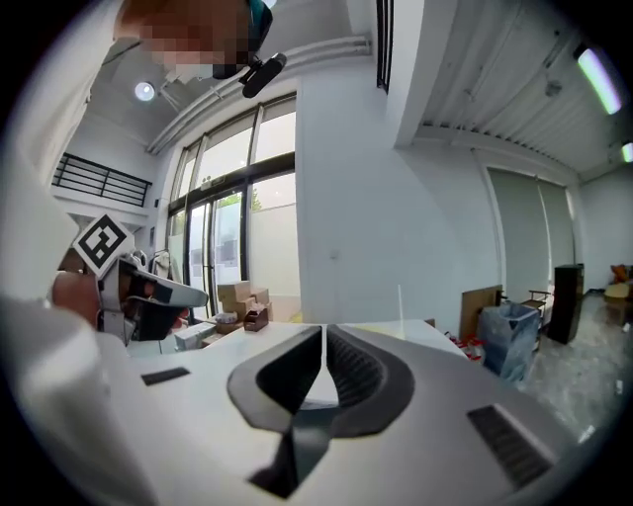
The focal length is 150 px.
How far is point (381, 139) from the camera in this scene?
4.858 feet

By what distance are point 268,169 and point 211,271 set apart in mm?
1915

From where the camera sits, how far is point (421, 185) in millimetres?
1348

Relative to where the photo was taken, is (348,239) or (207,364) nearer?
(207,364)

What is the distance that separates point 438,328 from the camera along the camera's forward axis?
1197mm

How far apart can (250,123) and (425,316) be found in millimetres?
4476

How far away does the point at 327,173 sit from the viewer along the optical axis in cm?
159.1

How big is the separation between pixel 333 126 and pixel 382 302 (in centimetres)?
220.5

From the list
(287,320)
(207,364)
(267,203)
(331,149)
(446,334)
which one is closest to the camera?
(207,364)

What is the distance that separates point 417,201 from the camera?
4.433 feet

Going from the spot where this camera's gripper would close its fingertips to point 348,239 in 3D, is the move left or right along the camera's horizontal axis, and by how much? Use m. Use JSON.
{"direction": "right", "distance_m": 0.290}

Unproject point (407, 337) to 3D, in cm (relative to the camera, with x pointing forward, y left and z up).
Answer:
(61.7, -43.1, -42.4)

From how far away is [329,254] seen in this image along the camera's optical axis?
1.511 metres

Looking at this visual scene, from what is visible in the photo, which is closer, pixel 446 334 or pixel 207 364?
pixel 207 364

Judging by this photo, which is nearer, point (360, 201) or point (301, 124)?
point (360, 201)

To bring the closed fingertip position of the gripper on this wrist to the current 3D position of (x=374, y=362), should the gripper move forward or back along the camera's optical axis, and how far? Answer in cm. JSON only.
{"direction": "back", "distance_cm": 4.7}

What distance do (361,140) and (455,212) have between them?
1.353 m

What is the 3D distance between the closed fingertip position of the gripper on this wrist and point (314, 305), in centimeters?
148.6

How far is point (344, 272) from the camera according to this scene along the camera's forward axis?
4.800 ft

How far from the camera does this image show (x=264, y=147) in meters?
2.285

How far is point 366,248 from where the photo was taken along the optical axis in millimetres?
1434

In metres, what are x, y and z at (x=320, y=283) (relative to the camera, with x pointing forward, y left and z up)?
(1.506, -0.005, -0.323)

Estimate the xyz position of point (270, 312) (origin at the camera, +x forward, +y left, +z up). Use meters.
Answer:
(1.695, 0.606, -0.746)

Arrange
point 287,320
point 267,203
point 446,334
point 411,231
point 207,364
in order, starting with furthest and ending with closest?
point 267,203 > point 287,320 > point 411,231 > point 446,334 > point 207,364

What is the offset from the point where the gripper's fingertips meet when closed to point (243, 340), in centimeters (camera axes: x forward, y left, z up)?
(60.5, 42.1, -44.5)

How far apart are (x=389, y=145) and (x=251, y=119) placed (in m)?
3.069

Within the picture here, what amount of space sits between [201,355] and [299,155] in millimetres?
2107
